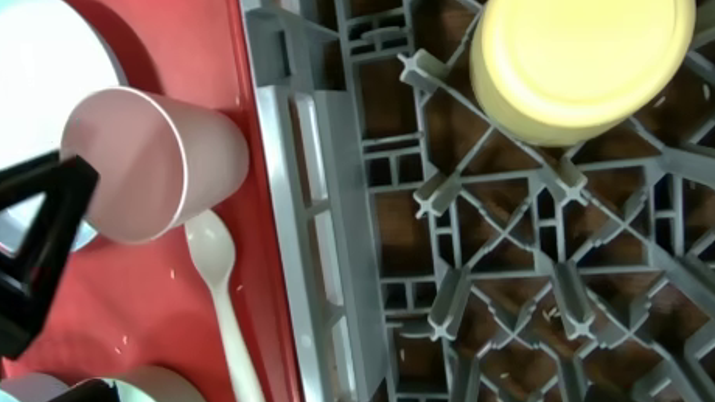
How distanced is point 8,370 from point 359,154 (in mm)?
365

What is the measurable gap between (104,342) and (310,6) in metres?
0.291

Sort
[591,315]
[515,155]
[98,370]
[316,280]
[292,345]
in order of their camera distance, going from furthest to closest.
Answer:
1. [98,370]
2. [292,345]
3. [515,155]
4. [316,280]
5. [591,315]

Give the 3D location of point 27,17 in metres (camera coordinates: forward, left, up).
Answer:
(0.338, 0.224, 0.124)

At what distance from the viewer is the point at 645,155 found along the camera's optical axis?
24.3 cm

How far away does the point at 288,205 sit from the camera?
20.3 cm

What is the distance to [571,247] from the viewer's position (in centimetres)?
25.6

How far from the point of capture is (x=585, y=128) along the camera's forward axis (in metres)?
0.158

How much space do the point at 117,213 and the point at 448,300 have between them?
172 millimetres

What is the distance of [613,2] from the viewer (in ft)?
0.467

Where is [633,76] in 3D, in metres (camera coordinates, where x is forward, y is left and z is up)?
(0.146, -0.078, 0.035)

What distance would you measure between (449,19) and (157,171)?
17.2 centimetres

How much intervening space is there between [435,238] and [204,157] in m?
0.129

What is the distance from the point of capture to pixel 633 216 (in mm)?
236

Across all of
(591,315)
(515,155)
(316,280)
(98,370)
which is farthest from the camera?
(98,370)

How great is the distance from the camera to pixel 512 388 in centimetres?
27.9

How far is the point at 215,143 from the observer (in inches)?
10.69

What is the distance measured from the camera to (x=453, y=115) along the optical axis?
0.266m

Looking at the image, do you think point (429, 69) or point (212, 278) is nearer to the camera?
point (429, 69)

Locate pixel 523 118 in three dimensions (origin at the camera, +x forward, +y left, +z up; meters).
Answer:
(0.165, -0.053, 0.026)

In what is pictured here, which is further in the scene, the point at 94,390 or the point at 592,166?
the point at 592,166

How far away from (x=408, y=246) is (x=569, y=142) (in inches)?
4.43

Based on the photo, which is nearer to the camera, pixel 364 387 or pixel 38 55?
pixel 364 387
